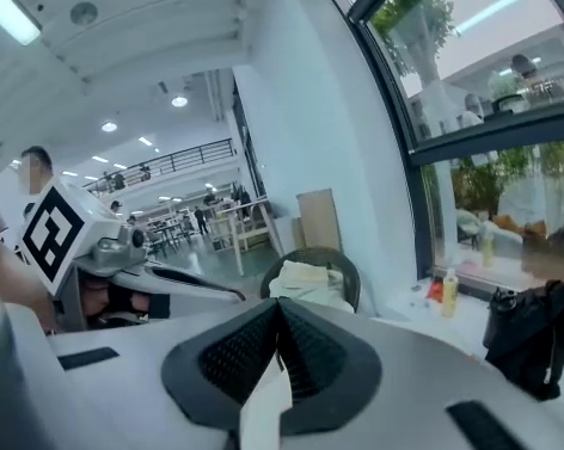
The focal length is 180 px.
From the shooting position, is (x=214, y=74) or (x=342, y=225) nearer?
(x=342, y=225)

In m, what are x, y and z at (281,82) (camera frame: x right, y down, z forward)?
(-0.002, -1.101, 1.153)

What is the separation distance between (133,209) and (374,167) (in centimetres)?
642.8

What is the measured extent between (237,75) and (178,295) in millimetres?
3710

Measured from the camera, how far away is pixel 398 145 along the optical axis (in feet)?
2.44

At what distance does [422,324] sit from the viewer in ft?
1.65

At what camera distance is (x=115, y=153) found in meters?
4.15

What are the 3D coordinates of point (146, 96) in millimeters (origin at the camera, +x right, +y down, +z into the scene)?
(-4047, -3732, 3760)

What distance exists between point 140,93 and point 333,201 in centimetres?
627.5

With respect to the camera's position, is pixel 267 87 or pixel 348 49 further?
pixel 267 87

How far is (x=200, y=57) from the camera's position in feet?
4.46

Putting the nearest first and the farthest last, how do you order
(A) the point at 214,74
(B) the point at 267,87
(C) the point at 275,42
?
1. (C) the point at 275,42
2. (B) the point at 267,87
3. (A) the point at 214,74

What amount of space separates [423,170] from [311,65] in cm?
82.3

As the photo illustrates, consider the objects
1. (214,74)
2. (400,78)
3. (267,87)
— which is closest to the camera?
(400,78)

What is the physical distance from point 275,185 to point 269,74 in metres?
1.31

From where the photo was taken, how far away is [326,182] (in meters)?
1.07

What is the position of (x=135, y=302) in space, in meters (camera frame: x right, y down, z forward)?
(-0.110, 0.061, 0.110)

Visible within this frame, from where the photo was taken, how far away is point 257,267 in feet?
6.94

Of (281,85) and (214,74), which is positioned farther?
(214,74)

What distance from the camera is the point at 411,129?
26.88 inches

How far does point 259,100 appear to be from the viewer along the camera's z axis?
1.82 metres

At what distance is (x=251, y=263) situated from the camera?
2.33 m

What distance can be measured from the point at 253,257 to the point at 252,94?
2220 millimetres
